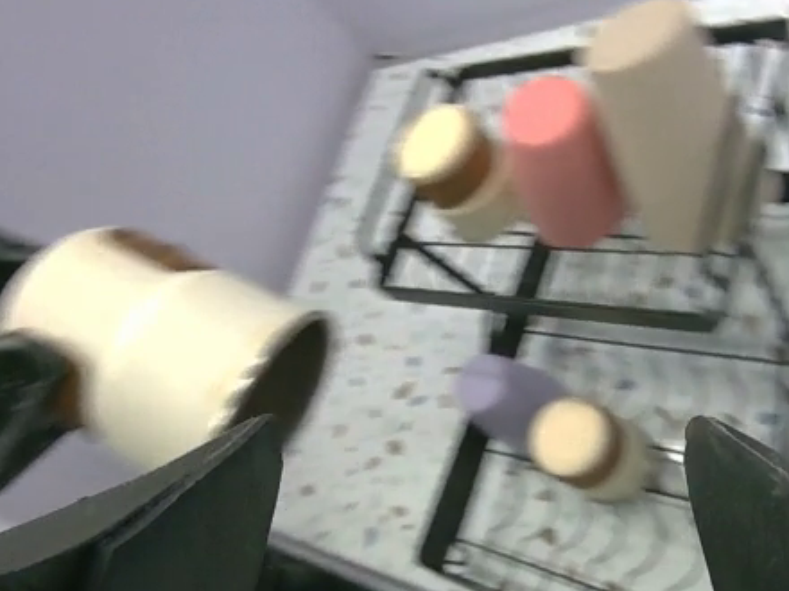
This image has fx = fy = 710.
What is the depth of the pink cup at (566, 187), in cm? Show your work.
Actual size: about 11.4 cm
Opposite edges: (532, 81), (586, 247)
Size in the image = sqrt((586 - 532)^2 + (247 - 81)^2) = 175 px
Depth = focal length * actual size / size in the image = 710 * 11.4 / 175 = 46.3 cm
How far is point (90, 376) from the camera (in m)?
0.210
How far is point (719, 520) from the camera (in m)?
0.128
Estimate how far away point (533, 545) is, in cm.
65.4
